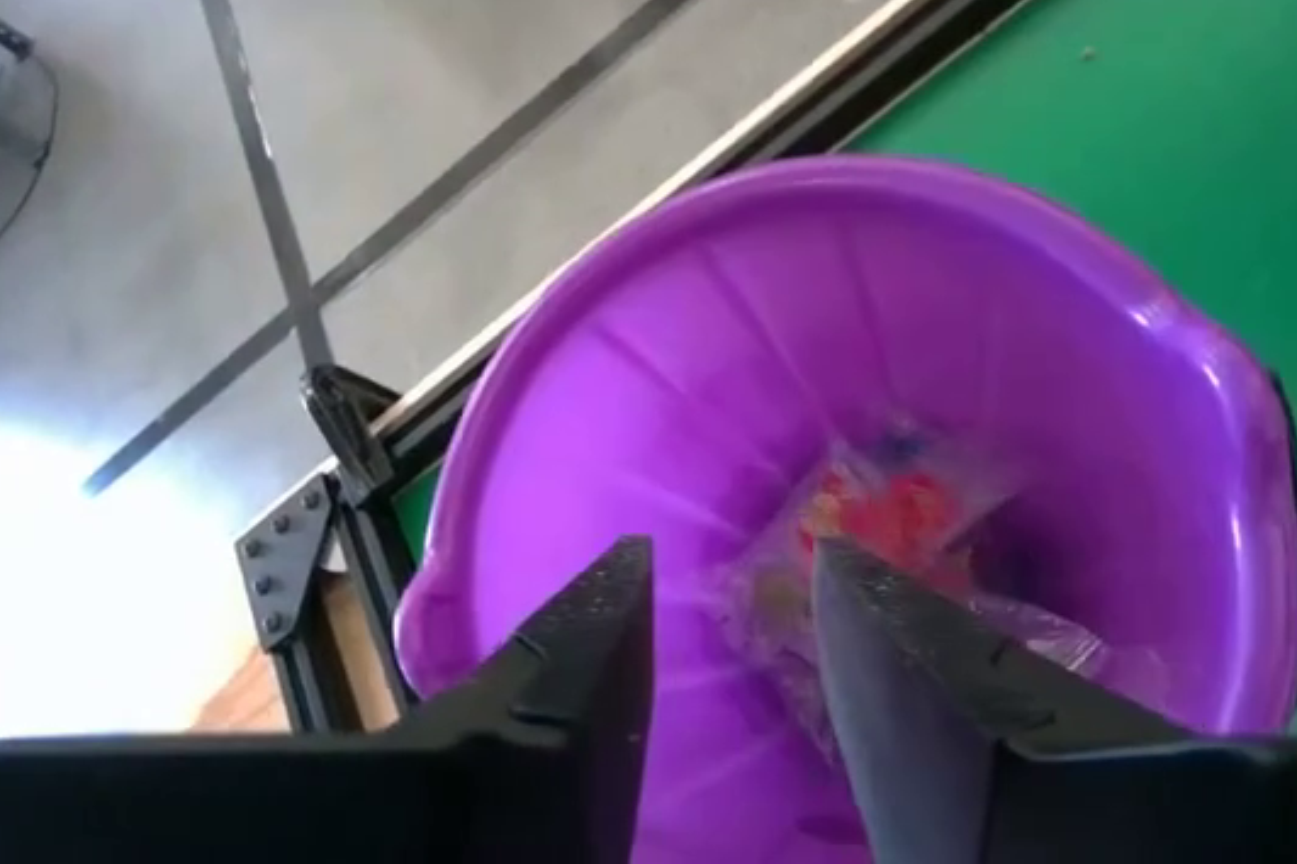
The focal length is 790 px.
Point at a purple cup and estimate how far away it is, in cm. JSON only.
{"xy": [607, 475], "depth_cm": 22.6}
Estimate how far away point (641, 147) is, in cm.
144.5
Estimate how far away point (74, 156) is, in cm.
239.1
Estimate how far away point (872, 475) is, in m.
0.231
